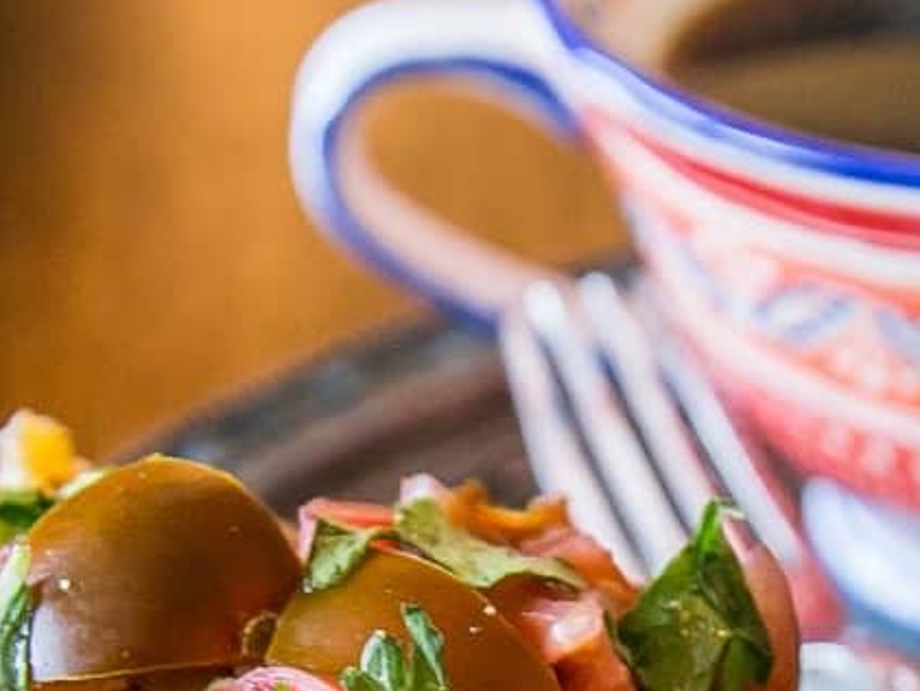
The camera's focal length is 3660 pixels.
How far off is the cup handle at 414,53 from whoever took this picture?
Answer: Estimated at 42.4 cm.
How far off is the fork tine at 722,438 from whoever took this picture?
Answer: Estimated at 43.1 cm.
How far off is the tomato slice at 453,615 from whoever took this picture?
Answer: Estimated at 29.8 cm.
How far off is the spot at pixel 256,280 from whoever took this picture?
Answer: Estimated at 51.6 cm.
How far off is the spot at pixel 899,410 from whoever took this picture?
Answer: Estimated at 39.4 cm.
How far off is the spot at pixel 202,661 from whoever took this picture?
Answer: Estimated at 30.1 cm.
